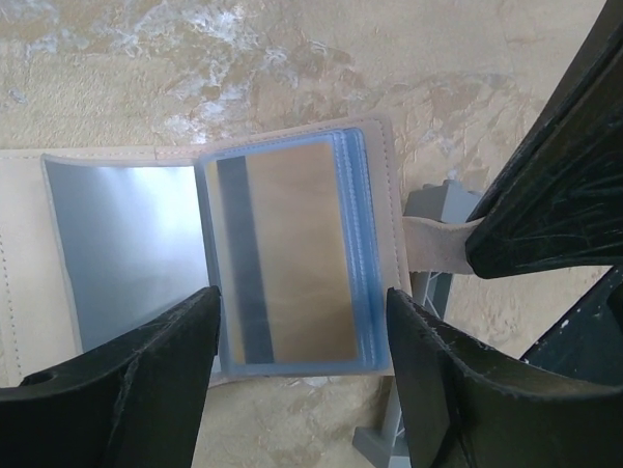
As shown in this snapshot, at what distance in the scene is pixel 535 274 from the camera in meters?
0.256

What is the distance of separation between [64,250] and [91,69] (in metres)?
0.072

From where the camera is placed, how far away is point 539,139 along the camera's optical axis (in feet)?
0.335

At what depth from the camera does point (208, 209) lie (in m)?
0.168

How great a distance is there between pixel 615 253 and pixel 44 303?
188mm

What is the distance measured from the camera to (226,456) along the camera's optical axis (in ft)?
0.583

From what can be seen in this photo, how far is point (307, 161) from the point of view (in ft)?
0.511

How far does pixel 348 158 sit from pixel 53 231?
0.114m

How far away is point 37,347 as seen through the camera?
0.152 m

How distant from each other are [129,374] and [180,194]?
101 millimetres

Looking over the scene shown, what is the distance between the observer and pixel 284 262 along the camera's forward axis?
16.0 cm

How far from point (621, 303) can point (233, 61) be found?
0.297 metres

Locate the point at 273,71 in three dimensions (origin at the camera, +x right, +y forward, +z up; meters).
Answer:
(-0.018, 0.191, 0.077)

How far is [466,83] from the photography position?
0.237 m

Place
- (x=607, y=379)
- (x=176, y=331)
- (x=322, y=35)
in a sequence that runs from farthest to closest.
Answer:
(x=607, y=379) > (x=322, y=35) > (x=176, y=331)

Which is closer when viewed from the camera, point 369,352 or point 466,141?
point 369,352

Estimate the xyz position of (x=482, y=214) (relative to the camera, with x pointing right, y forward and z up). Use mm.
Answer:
(51, 119, 6)

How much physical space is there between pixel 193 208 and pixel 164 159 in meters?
0.024

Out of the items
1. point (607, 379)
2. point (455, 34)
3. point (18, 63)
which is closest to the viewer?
point (18, 63)

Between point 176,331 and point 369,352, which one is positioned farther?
point 369,352

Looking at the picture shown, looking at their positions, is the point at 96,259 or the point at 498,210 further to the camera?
the point at 96,259

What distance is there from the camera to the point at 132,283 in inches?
6.28

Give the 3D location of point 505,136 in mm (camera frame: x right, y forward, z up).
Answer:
(121, 248, 61)
